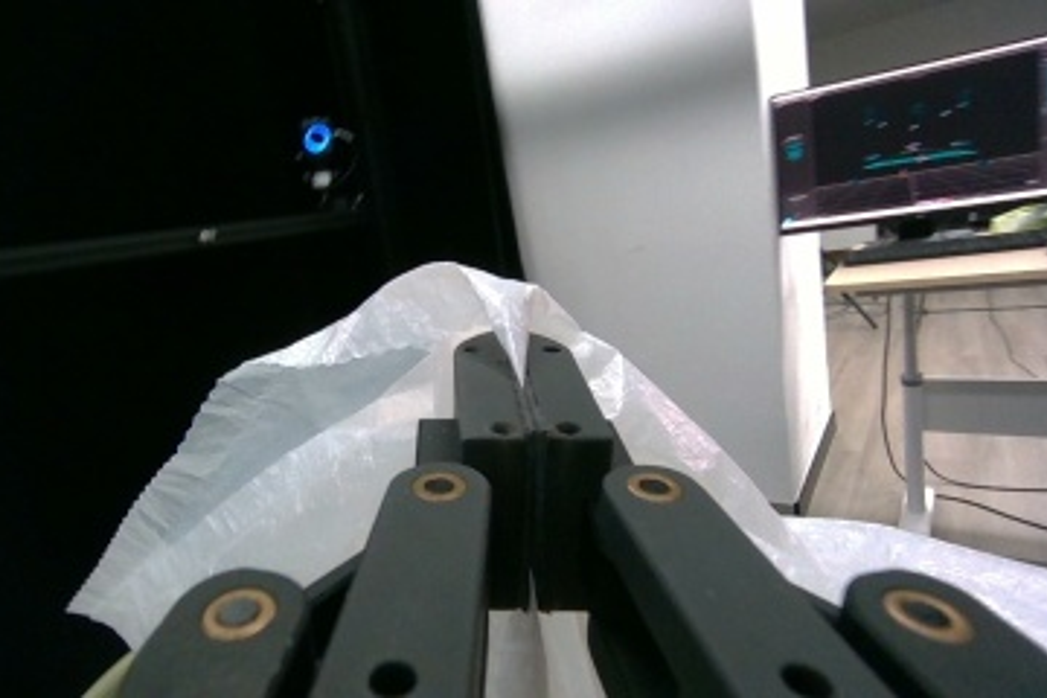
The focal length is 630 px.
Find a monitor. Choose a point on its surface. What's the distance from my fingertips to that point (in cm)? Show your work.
Where the fingertips would meet: at (501, 396), depth: about 11.2 cm
Monitor: at (923, 132), depth: about 147.7 cm
Ahead = object depth - fingertip depth = 147.7 - 11.2 = 136.5 cm
Right of the fingertips: about 110.6 cm
Down from the fingertips: about -52.2 cm
Distance = sqrt(ahead^2 + right^2 + down^2) = sqrt(136.5^2 + 110.6^2 + (-52.2)^2) = 183.3 cm
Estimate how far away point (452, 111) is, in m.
1.55
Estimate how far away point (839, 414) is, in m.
2.43
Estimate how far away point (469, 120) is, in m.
1.54
